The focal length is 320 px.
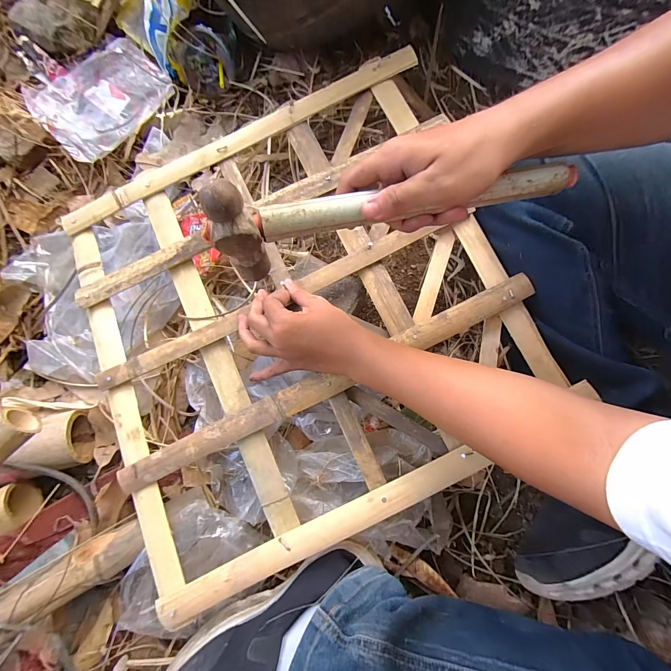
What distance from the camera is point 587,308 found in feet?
1.199

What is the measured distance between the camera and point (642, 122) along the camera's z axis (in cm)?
24.4

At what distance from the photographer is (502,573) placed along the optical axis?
0.383 metres

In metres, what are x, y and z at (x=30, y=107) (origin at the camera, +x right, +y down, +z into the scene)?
(-0.505, -0.377, 0.531)

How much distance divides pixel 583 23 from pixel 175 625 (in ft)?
2.747

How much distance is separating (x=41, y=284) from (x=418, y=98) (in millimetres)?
666

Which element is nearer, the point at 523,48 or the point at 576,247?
the point at 576,247

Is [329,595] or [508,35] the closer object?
[329,595]

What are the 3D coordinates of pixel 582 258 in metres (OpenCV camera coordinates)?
(0.270, -0.084, 0.351)

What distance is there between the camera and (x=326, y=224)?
0.242 m

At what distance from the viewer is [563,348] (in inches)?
15.03

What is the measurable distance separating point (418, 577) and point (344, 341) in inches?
11.84

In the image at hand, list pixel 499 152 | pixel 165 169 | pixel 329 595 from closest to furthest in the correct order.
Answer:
pixel 499 152
pixel 329 595
pixel 165 169

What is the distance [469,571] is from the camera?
0.395 metres

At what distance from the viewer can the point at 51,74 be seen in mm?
556

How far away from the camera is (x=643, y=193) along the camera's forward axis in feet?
1.071

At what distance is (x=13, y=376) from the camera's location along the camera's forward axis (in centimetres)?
50.2

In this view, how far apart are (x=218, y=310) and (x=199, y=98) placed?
0.395 metres

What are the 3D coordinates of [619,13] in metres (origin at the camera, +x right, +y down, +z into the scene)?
(0.330, -0.374, 0.373)

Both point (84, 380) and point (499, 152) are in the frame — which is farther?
point (84, 380)

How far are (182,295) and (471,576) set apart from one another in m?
0.498

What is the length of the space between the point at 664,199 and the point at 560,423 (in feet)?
0.899

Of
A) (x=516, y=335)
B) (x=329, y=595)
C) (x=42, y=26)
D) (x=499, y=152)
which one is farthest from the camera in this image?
(x=42, y=26)
